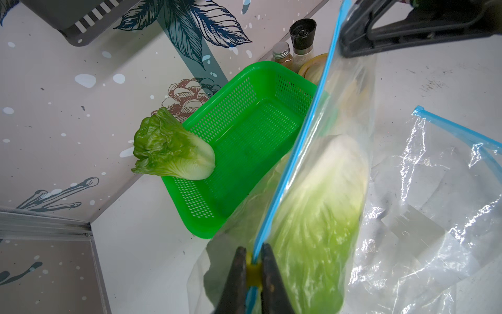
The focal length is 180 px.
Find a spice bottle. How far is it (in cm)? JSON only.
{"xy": [281, 56], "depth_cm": 43.5}
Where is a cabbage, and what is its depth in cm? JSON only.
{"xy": [171, 153], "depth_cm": 34.8}
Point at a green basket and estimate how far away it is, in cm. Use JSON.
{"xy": [248, 121], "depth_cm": 50.7}
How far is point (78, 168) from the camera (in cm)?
46.6
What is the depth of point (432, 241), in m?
0.283
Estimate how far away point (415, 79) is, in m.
0.427
